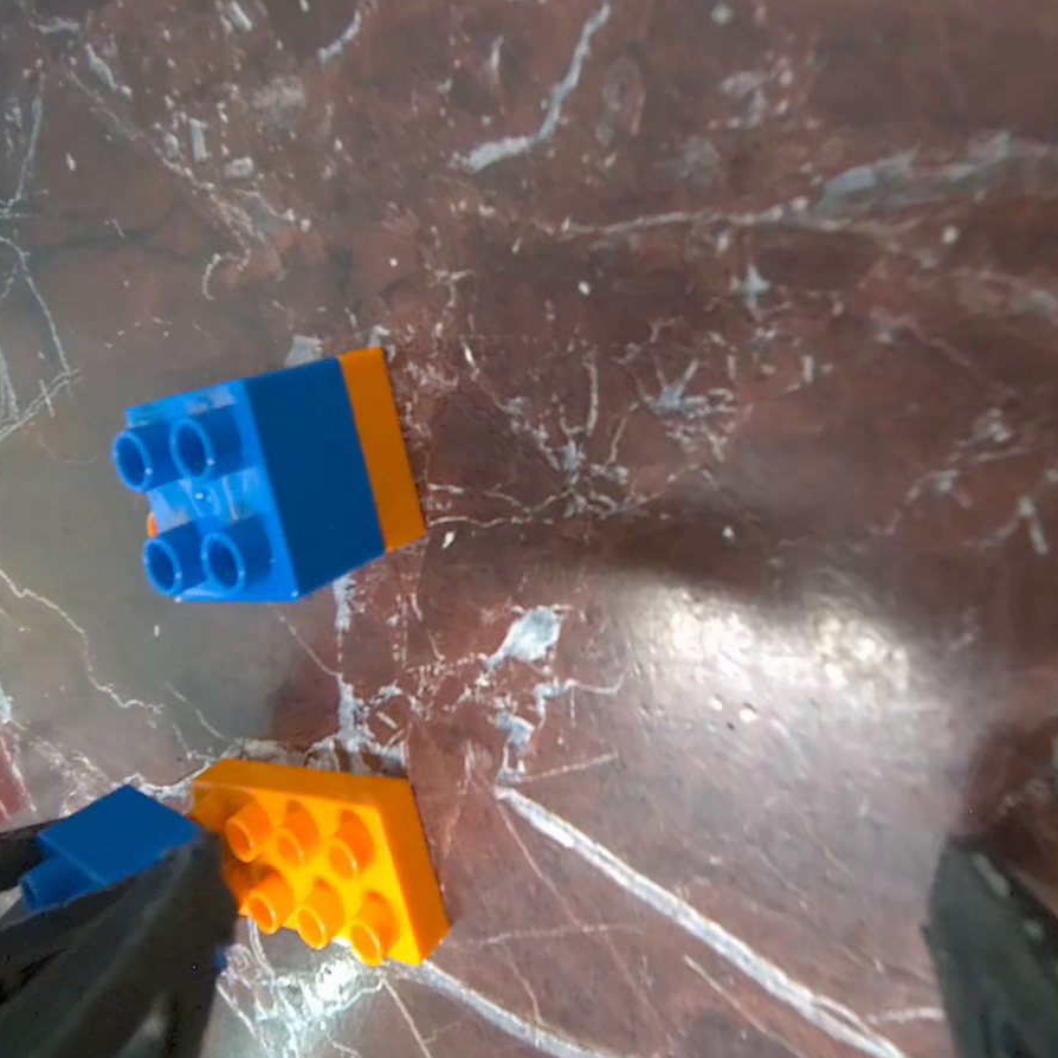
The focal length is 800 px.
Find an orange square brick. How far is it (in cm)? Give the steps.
Pixel: (324, 836)
Edges: (310, 944), (331, 774)
Size in the image = √((331 - 310)² + (944 - 774)²) = 171 px
Actual size ≈ 3.5 cm
Depth = focal length · actual size / size in the image = 800 · 3.5 / 171 = 16.4 cm
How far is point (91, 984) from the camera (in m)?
0.072
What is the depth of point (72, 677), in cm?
22.7
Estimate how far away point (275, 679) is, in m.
0.176
